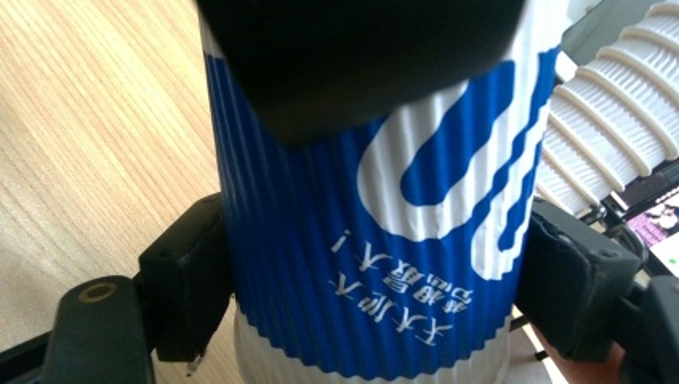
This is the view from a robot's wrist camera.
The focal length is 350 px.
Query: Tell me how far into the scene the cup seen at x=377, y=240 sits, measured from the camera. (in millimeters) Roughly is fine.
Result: 51
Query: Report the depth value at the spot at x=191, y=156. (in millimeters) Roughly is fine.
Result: 190
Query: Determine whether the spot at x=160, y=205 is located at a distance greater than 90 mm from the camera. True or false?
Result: True
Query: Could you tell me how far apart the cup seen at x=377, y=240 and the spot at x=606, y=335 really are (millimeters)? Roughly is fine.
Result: 51
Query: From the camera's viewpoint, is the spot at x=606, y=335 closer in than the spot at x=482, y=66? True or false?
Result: False
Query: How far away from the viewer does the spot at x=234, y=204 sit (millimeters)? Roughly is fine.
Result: 61
